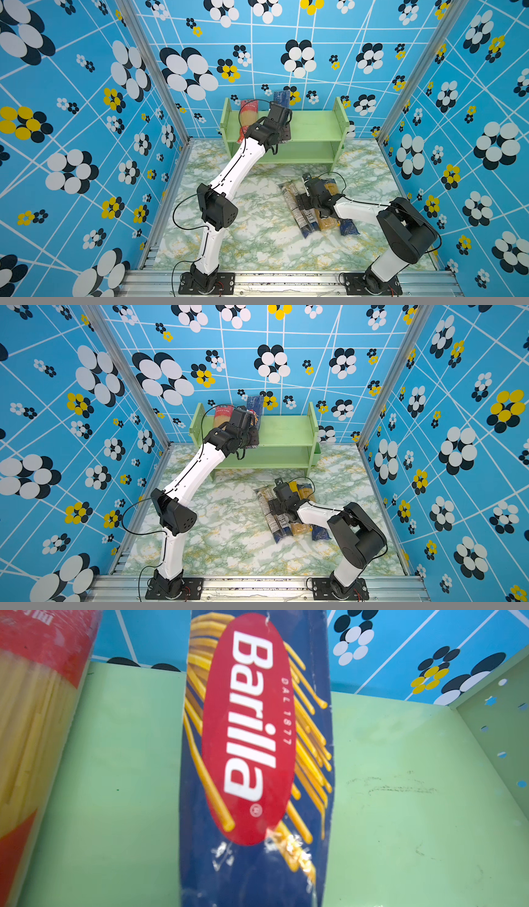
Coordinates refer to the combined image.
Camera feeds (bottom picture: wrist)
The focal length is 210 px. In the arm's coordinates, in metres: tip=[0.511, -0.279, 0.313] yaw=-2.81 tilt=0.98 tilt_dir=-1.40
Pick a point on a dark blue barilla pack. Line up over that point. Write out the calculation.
Dark blue barilla pack: pixel (250, 753)
Where the gripper would land: (241, 899)
Offset right in the image: about -0.011 m, ignoring height (the point only appears right of the landing spot because of the viewpoint)
Offset up in the image: about 0.043 m
Image right, in the arm's axes = (cos(yaw), sin(yaw)) = (cos(-2.81), sin(-2.81)) = (-0.946, -0.326)
Image up, in the arm's axes = (-sin(yaw), cos(yaw)) = (0.326, -0.946)
Move = offset right * image right + offset up * image up = -0.011 * (-0.946, -0.326) + 0.043 * (0.326, -0.946) = (0.024, -0.037) m
New position = tip + move = (0.511, -0.279) + (0.024, -0.037) = (0.535, -0.316) m
Length of the move = sqrt(0.024^2 + (-0.037)^2) = 0.044 m
Lined up before moving (within 0.02 m)? 0.044 >= 0.02, so no
